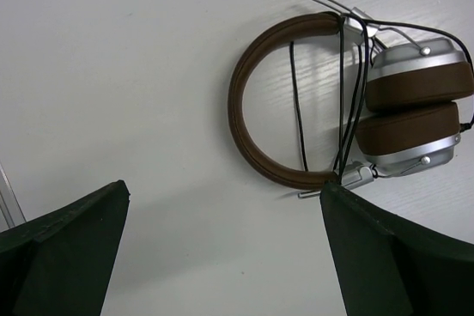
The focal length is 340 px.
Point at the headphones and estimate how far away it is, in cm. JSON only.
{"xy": [411, 82], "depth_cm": 23.8}
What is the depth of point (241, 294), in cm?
31.9
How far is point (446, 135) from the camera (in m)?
0.239
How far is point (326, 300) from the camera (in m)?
0.323
